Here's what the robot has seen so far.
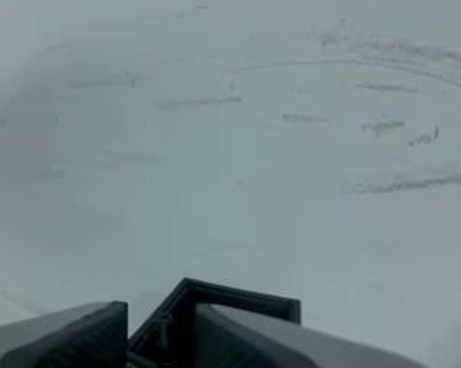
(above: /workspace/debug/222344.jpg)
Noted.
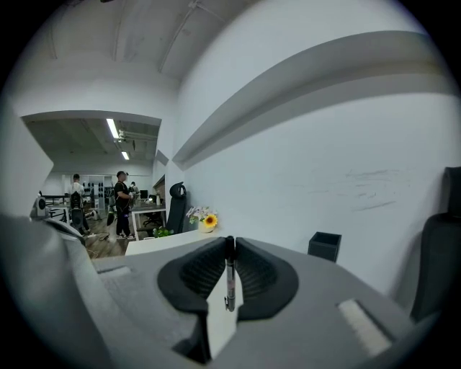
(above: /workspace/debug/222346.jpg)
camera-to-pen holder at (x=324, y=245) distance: 0.217 meters.
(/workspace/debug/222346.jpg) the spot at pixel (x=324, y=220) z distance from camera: 0.309 meters.
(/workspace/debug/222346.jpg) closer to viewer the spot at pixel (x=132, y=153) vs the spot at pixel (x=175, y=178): The spot at pixel (x=175, y=178).
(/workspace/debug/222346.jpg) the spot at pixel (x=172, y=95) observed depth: 1.410 meters.
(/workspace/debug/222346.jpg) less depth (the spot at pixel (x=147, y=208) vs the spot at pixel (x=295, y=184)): The spot at pixel (x=295, y=184).
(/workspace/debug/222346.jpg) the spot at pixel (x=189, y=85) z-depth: 1.024 meters.
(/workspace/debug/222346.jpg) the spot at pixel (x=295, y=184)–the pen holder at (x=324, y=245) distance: 0.245 meters.
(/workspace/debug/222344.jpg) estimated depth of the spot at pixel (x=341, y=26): 0.168 meters.
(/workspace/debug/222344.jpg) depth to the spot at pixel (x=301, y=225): 0.190 meters.
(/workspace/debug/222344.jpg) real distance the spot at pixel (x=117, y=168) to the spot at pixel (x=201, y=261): 0.113 meters.
